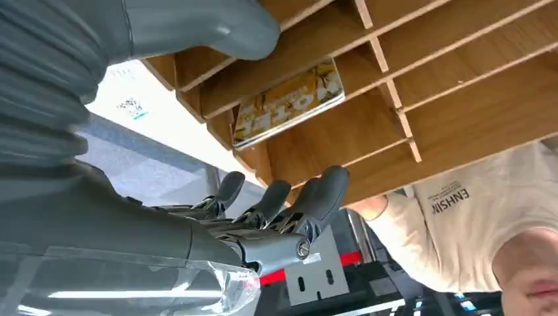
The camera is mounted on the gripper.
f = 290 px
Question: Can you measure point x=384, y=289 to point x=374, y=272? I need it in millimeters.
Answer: 118

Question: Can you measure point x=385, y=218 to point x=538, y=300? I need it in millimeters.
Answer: 269

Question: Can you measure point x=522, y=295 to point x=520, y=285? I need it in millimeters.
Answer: 17

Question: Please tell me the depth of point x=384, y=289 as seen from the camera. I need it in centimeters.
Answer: 89.1

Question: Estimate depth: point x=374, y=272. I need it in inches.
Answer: 39.7

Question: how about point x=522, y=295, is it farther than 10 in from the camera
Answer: Yes.

